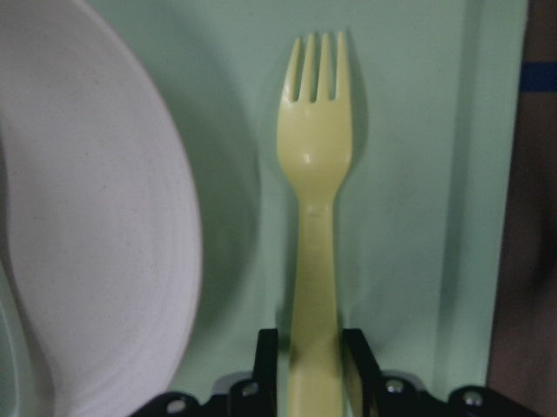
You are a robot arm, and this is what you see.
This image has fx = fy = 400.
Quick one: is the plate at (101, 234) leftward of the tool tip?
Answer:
Yes.
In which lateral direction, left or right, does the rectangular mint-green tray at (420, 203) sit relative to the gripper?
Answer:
Right.
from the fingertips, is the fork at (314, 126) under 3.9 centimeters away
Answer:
No.
